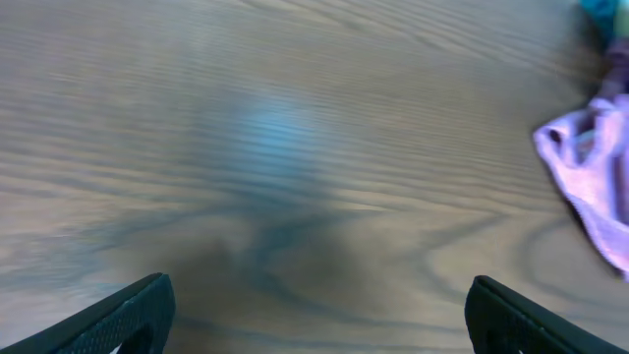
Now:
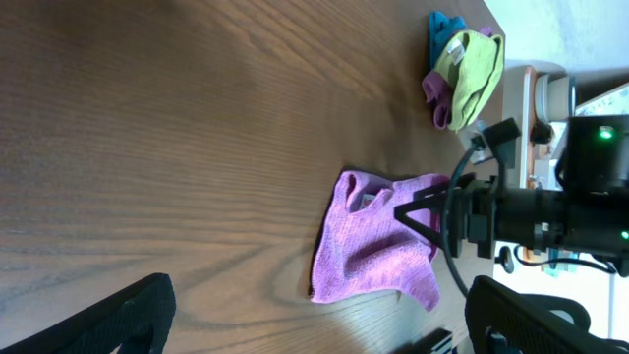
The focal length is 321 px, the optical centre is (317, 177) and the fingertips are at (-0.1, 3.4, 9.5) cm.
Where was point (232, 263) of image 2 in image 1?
[470, 229]
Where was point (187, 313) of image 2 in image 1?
[439, 277]
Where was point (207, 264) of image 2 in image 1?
[444, 225]
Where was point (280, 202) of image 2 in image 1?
[497, 169]
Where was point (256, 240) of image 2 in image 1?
[487, 207]
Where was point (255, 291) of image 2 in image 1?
[509, 268]
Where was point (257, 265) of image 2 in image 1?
[499, 236]
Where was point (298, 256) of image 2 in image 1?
[547, 232]
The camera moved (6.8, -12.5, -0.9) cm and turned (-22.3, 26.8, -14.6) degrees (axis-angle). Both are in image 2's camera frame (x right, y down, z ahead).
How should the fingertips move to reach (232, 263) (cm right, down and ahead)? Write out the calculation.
Same point in image 1: (470, 229)
Lens distortion: small
With the camera's turn undone = (470, 229) rotated by (22.3, -26.8, 14.6) degrees = (309, 118)
Disparity in y = 118 - 263 = -145 px
Pixels from centre = 118 - 177 = -59 px
Depth = (focal length * move down - pixels from centre * move ahead) / disparity = (321 * (-12.5) - (-59) * (-0.9)) / (-145) = (-4012.5 - 53.1) / (-145) = -4065.6 / (-145) = 28.0 cm
Right of the camera = (x - centre x) * depth / focal length = (232 - 317) * 28.0 / 321 = -7.4 cm
Down from the camera = (y - centre y) * depth / focal length = (263 - 177) * 28.0 / 321 = 7.5 cm
Offset = (right, down, depth) - fingertips = (-7.4, 7.5, 28.0) - (-0.1, 3.4, 9.5) = (-7.3, 4.1, 18.5) cm
Between the fingers? no
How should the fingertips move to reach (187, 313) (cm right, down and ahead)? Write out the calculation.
Same point in image 1: (439, 277)
Lens distortion: small
With the camera's turn undone = (439, 277) rotated by (22.3, -26.8, 14.6) degrees = (270, 153)
Disparity in y = 153 - 313 = -160 px
Pixels from centre = 153 - 177 = -24 px
Depth = (focal length * move down - pixels from centre * move ahead) / disparity = (321 * (-12.5) - (-24) * (-0.9)) / (-160) = (-4012.5 - 21.6) / (-160) = -4034.1 / (-160) = 25.2 cm
Right of the camera ≈ -10.3 cm
Down from the camera ≈ 10.8 cm
Offset = (right, down, depth) - fingertips = (-10.3, 10.8, 25.2) - (-0.1, 3.4, 9.5) = (-10.2, 7.4, 15.7) cm
Between the fingers? no
